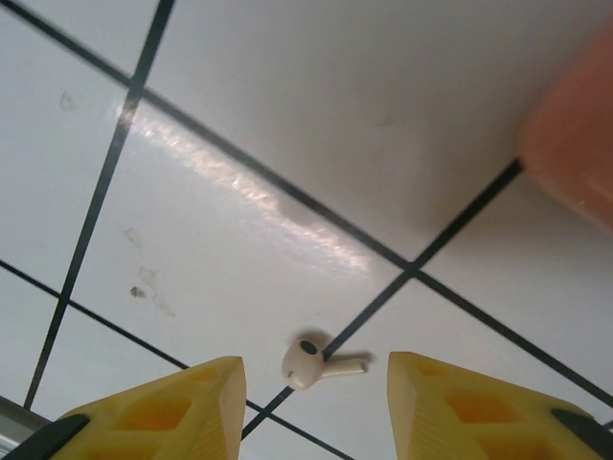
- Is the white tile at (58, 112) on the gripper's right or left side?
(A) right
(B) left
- B
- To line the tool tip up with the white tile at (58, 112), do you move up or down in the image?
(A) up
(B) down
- A
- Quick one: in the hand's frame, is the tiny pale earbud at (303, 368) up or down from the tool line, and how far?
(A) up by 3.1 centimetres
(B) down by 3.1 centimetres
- B
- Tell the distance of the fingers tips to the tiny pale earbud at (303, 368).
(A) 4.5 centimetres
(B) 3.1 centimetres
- A
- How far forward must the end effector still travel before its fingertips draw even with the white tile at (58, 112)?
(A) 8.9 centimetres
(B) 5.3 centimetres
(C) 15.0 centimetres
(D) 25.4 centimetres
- B
